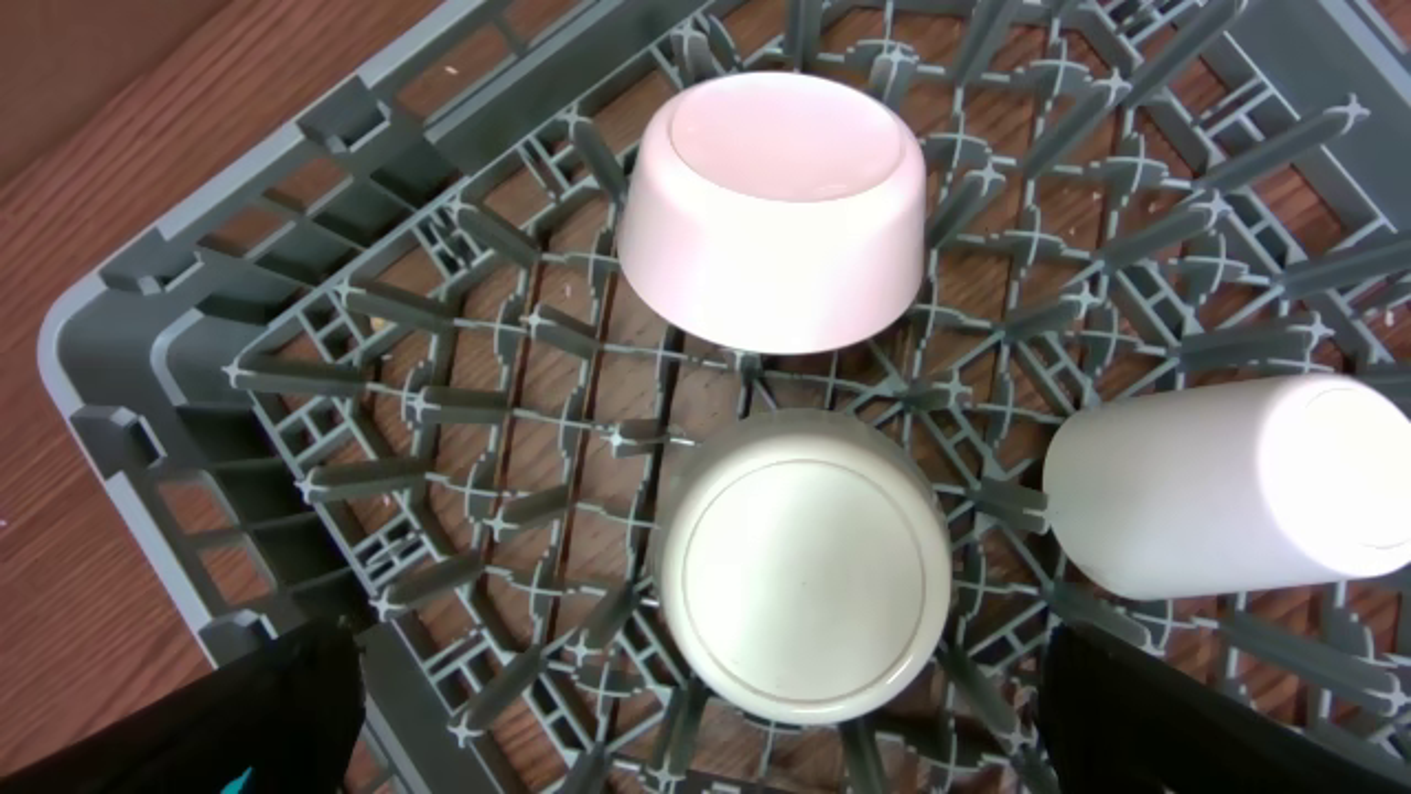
Width of the pinkish bowl please.

10.0 cm

For this image, determine the depth of the pinkish bowl.

21.8 cm

Give me the range from the camera to the grey dish rack.

32.0 cm

